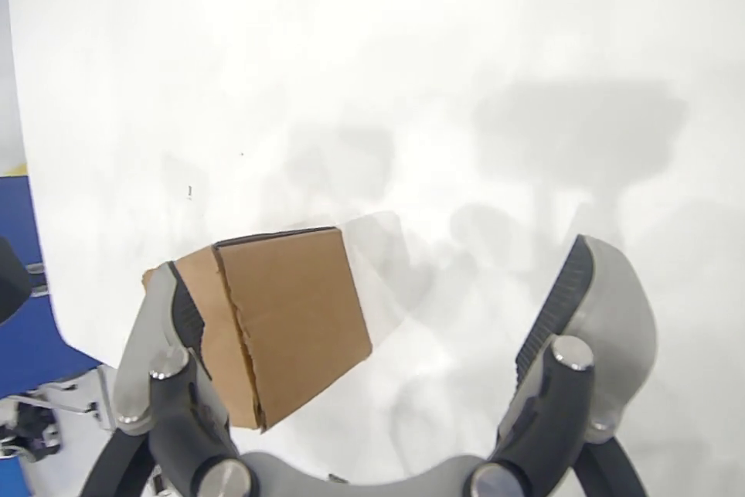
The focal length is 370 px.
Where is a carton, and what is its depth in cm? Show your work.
Location: (294, 312)
Edge pixels: (254, 235), (303, 405)
Size in pixels = √((303 - 254)² + (405 - 235)²) = 177 px
Real size ≈ 8.3 cm
Depth = focal length × real size / size in pixels = 370 × 8.3 / 177 = 17.4 cm
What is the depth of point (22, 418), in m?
2.698
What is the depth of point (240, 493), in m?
0.054
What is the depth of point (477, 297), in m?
0.176
